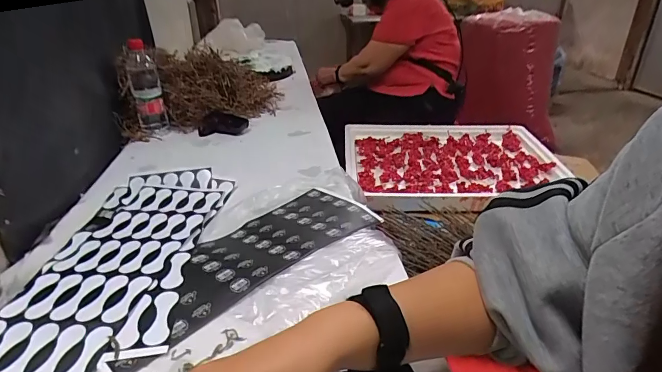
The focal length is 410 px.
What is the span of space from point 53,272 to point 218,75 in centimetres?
68.6

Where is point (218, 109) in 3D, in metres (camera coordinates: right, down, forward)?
(-0.281, -0.191, 1.020)

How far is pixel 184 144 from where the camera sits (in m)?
0.931

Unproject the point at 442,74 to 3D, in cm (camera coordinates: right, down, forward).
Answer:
(41.3, -41.3, 151.0)

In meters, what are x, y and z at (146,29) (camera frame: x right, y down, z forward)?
(-0.515, -0.438, 1.139)

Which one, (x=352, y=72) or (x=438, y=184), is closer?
(x=438, y=184)

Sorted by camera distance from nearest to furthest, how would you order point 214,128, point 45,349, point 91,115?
1. point 45,349
2. point 91,115
3. point 214,128

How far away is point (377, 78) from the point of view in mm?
1488

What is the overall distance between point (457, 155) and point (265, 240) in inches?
32.02

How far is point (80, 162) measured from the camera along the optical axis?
2.486ft

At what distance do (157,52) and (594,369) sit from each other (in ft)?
3.669

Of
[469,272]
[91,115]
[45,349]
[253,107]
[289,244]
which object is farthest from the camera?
[253,107]

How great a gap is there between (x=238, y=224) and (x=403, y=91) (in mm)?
1028

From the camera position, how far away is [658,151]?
23.4 cm

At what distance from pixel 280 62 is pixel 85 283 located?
3.656 ft

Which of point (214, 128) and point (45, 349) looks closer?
point (45, 349)

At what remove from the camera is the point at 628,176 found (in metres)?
0.243

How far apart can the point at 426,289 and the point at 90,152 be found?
2.376 feet

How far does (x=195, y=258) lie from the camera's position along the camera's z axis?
520 mm

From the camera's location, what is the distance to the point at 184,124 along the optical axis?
100.2cm

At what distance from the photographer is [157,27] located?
193.2cm

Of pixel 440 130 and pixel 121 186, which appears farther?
pixel 440 130

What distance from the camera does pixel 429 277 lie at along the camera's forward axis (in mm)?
358
